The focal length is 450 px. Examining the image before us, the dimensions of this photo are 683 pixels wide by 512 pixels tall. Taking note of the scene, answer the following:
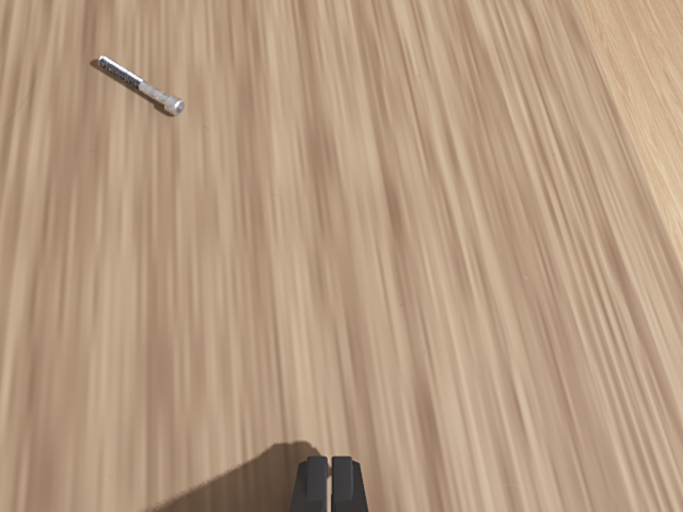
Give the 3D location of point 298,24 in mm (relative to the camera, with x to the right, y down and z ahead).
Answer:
(-18, -96, 184)

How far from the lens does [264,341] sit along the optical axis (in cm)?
13.6

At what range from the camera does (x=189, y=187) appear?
0.148 meters

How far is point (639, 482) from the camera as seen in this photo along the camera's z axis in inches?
5.84

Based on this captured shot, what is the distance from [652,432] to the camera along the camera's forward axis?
156 mm

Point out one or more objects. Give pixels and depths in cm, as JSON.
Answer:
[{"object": "bolt", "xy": [143, 86], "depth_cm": 15.2}]

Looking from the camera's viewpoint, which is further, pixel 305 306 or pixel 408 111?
pixel 408 111

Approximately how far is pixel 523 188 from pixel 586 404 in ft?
0.276

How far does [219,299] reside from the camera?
0.452ft

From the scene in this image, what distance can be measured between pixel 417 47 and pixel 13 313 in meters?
0.179

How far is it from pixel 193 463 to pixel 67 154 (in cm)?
10.3

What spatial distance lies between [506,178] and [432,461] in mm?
111

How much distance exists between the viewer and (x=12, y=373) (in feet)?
0.390

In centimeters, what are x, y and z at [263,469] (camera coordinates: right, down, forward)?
(-2.2, 6.0, 12.4)

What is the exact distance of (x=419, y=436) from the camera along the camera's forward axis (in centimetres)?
13.7

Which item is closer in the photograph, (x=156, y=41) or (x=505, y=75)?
(x=156, y=41)

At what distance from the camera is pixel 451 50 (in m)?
0.199

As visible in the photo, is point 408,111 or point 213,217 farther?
point 408,111
